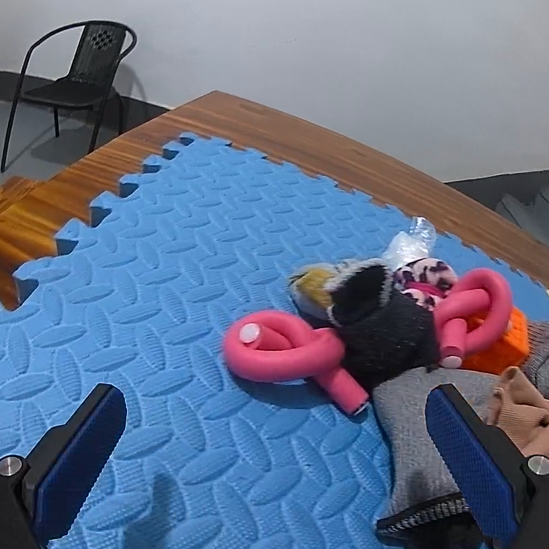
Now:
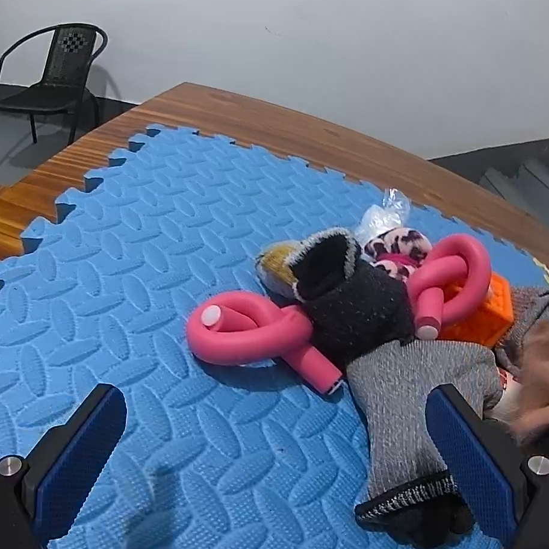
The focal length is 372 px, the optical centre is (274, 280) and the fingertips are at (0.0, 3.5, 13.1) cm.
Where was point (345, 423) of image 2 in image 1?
[368, 442]
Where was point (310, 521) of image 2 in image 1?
[333, 533]
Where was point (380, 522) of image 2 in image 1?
[397, 537]
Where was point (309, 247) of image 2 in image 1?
[349, 275]
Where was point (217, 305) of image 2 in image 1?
[255, 323]
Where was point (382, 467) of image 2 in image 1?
[407, 485]
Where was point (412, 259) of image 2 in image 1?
[438, 289]
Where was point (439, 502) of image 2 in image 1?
[452, 520]
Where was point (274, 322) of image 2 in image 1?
[308, 343]
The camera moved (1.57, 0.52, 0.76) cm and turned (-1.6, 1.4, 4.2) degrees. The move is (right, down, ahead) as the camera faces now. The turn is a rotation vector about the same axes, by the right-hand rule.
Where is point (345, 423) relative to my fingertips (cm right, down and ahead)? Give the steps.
Same point in image 1: (368, 442)
Lens distortion: too large to triangulate
Estimated depth ≈ 18.0 cm
Right of the camera ≈ 3.7 cm
Down from the camera ≈ 7.4 cm
From the fingertips = (right, down, depth) - fingertips = (3.7, 7.4, 18.0) - (0.0, 3.5, 13.1) = (3.7, 3.9, 4.9) cm
Between the fingers? no
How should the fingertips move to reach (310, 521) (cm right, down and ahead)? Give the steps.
Same point in image 1: (333, 533)
Lens distortion: too large to triangulate
Estimated depth ≈ 13.6 cm
Right of the camera ≈ 1.6 cm
Down from the camera ≈ 10.4 cm
From the fingertips = (right, down, depth) - fingertips = (1.6, 10.4, 13.6) - (0.0, 3.5, 13.1) = (1.6, 6.9, 0.5) cm
Between the fingers? no
